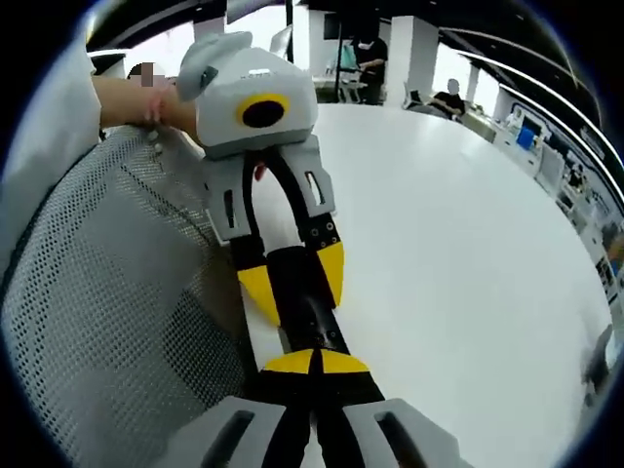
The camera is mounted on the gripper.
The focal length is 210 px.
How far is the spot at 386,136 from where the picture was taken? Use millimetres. 418 millimetres, roughly.
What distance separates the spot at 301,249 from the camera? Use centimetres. Depth: 18.4 centimetres.
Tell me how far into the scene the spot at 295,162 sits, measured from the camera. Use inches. Close to 5.4 inches.
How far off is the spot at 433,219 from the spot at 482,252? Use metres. 0.082 metres
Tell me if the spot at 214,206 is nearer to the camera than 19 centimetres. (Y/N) Y
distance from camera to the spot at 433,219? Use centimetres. Somewhere near 23.3 centimetres.
